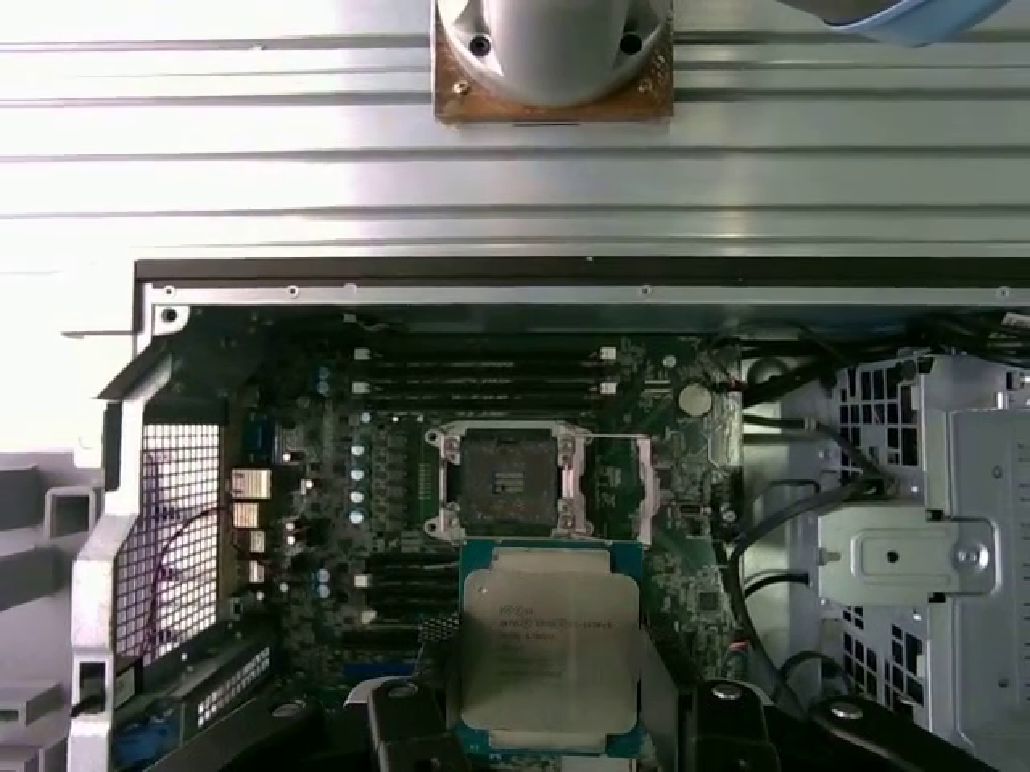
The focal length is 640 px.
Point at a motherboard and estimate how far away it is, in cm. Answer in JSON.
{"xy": [395, 446], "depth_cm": 38.8}
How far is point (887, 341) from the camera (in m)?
0.369
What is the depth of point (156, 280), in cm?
25.1
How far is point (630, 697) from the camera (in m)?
0.151
